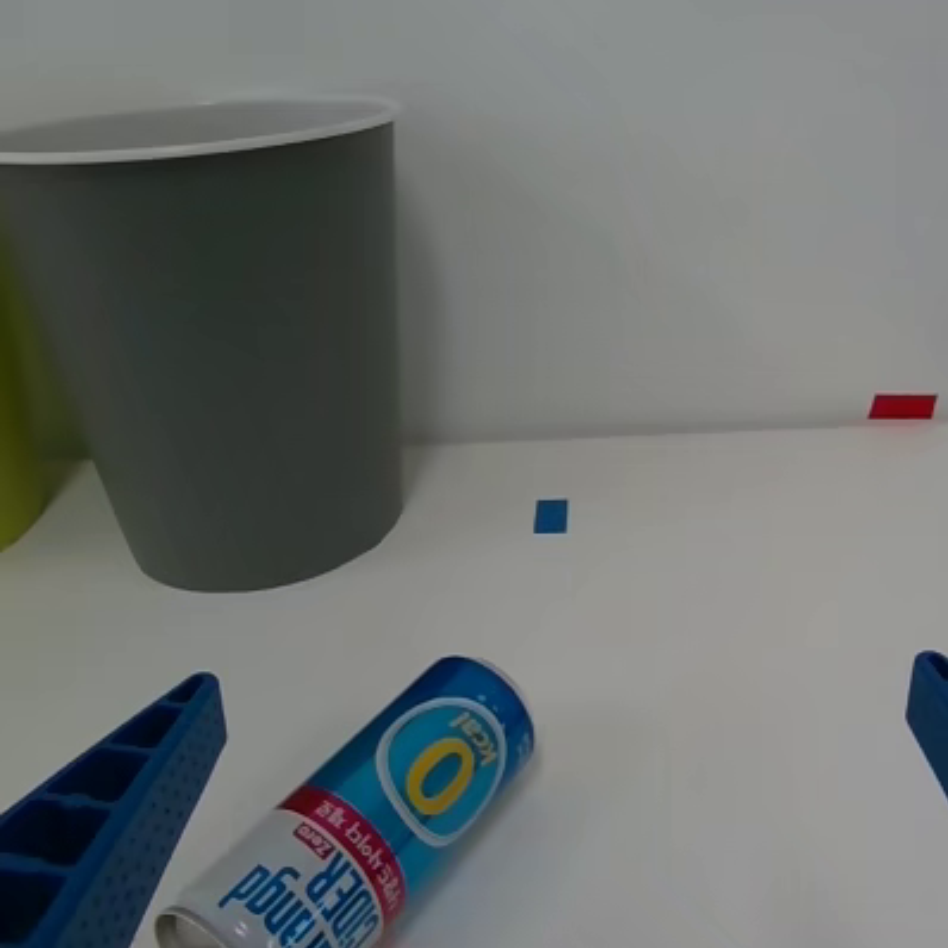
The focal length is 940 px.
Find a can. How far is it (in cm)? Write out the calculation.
Location: (358, 861)
Edge pixels: (296, 789), (414, 907)
Apparent span = sqrt((414 - 296)^2 + (907 - 789)^2) = 167 px
True span ≈ 5.5 cm
Depth = focal length * true span / apparent span = 940 * 5.5 / 167 = 31.0 cm
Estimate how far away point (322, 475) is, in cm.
48.2
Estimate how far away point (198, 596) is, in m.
0.49
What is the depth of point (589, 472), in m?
0.60
